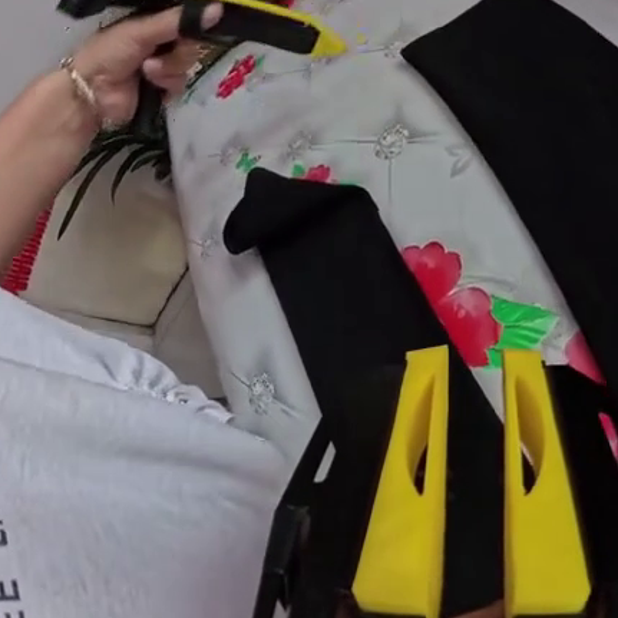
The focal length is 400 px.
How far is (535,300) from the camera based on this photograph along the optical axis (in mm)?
242

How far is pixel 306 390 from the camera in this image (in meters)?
0.363

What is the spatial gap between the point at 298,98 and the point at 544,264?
399mm

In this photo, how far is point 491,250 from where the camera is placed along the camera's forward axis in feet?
0.901

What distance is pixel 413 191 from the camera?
1.114 feet

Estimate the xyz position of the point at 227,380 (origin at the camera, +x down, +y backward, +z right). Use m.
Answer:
(0.075, -0.443, -0.091)

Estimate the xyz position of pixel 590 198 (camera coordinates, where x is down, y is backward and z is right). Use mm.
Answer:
(-84, -225, 185)

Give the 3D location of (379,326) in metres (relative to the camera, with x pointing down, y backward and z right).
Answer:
(0.013, -0.314, 0.054)

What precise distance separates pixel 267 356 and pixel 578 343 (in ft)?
0.947

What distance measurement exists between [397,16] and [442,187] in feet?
0.928

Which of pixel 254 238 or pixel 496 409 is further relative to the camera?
pixel 254 238

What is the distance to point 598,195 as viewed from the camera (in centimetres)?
22.1

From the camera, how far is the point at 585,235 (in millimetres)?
223

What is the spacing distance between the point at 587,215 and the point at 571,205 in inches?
0.58

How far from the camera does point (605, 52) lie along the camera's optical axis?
23.5 cm

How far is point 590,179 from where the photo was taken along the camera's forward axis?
0.746ft

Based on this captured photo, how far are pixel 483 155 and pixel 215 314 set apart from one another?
0.340 m

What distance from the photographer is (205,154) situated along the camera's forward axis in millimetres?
634

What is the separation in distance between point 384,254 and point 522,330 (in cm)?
13.2

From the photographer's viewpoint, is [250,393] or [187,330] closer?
[250,393]

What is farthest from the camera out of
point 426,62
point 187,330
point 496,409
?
point 187,330

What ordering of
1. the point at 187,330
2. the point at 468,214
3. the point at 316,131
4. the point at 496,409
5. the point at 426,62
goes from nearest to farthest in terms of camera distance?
the point at 496,409 → the point at 468,214 → the point at 426,62 → the point at 316,131 → the point at 187,330

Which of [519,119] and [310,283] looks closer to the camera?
[519,119]
